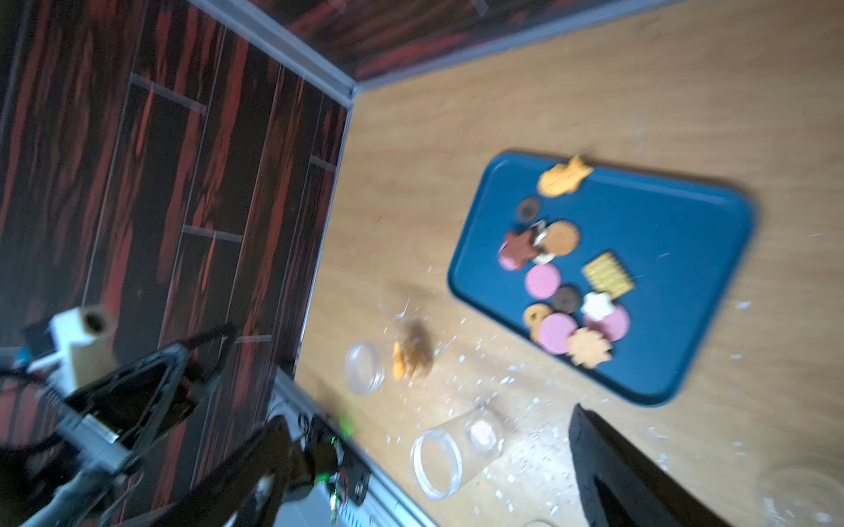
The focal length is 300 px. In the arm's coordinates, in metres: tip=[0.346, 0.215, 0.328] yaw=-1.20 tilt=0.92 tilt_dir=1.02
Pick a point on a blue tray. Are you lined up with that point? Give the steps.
Blue tray: at (675, 227)
Where the gripper would land if lowered straight down: (601, 362)
Offset right in the picture ≈ 0.083 m
Offset up in the picture ≈ 0.132 m
Picture right, in the arm's axes = (cos(yaw), sin(yaw)) = (cos(-1.20), sin(-1.20)) = (0.362, -0.932)
Picture up, in the arm's axes = (-sin(yaw), cos(yaw)) = (0.932, 0.362)
Move = offset right · picture right + offset up · picture up = 0.083 · (0.362, -0.932) + 0.132 · (0.932, 0.362) = (0.153, -0.030) m
New position = tip + move = (0.346, 0.215) + (0.153, -0.030) = (0.499, 0.185) m
Length of the move = √(0.153² + (-0.030)²) = 0.156 m
Lined up (within 0.02 m)? 0.156 ≥ 0.02, so no
